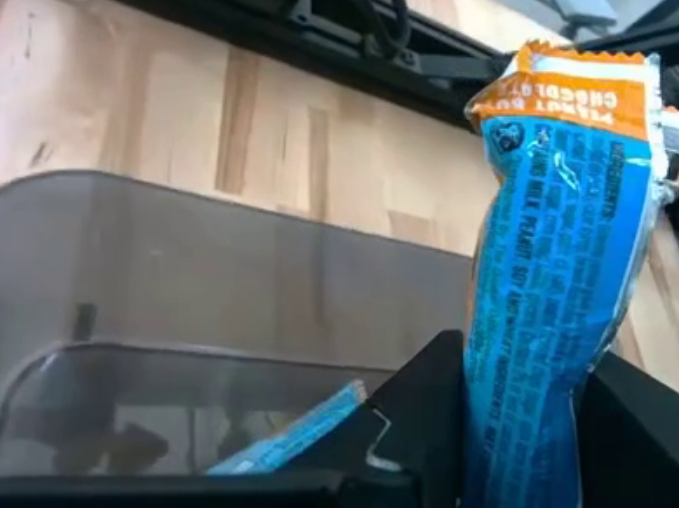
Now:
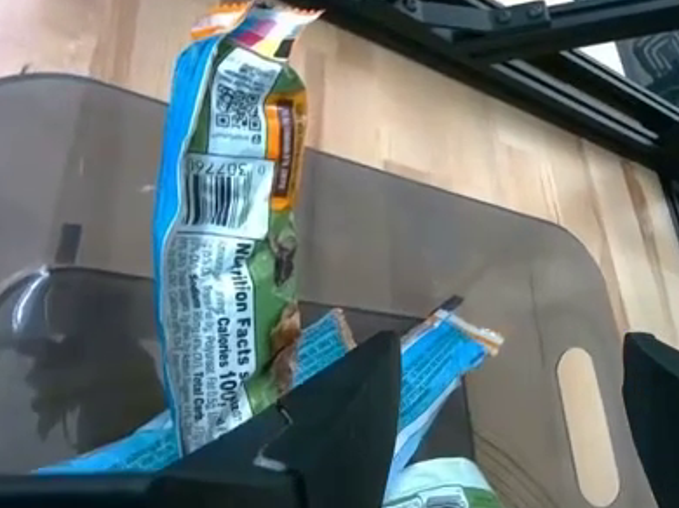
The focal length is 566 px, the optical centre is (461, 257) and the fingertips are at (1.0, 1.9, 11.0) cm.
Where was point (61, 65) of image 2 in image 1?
[77, 140]
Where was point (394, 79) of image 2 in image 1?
[395, 130]
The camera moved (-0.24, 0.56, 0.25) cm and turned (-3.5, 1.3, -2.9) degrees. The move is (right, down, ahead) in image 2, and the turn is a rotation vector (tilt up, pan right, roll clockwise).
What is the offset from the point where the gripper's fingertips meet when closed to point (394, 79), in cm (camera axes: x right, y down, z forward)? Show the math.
Same point in image 1: (395, 130)
Lens distortion: small, but the parallax is too slight for a reliable depth
Estimated depth: about 32.4 cm
Right of the camera = (x - centre x) * depth / focal length = (394 - 461) * 32.4 / 566 = -3.8 cm
Down from the camera = (y - centre y) * depth / focal length = (79 - 257) * 32.4 / 566 = -10.2 cm
Offset = (right, down, depth) - fingertips = (-3.8, -10.2, 32.4) - (1.0, 1.9, 11.0) = (-4.8, -12.1, 21.4) cm
Would the fingertips close on that exact spot? no
